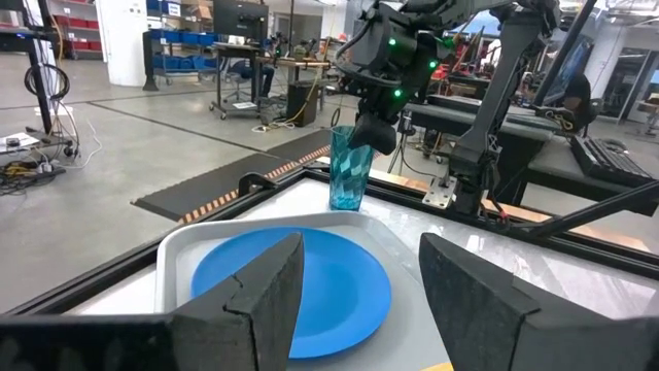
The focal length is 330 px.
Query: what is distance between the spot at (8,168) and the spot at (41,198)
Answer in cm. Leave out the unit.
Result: 49.0
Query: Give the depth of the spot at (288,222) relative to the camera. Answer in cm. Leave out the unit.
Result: 59.2
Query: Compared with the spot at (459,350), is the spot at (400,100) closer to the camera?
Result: No.
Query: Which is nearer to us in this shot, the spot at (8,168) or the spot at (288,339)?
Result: spot at (288,339)
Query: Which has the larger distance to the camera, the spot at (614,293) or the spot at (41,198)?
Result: spot at (41,198)
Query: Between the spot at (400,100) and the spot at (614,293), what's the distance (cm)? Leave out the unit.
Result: 48.7
